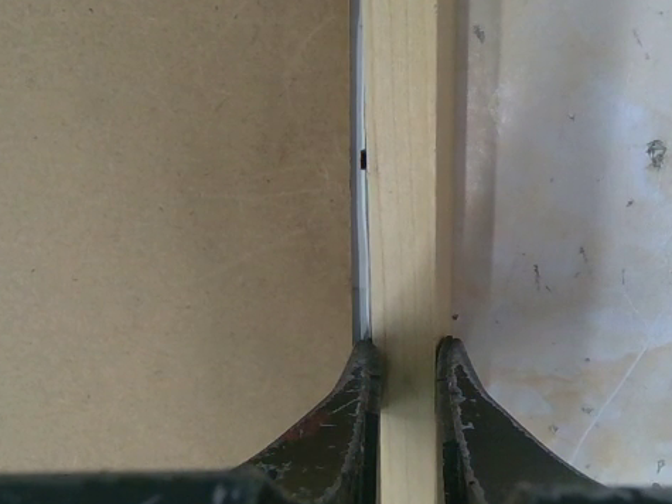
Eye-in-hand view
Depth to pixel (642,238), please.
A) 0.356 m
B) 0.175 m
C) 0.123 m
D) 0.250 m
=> C
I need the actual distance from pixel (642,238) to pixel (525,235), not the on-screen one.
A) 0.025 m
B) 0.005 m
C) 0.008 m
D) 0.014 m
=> A
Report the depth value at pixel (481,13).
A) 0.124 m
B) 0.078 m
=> A
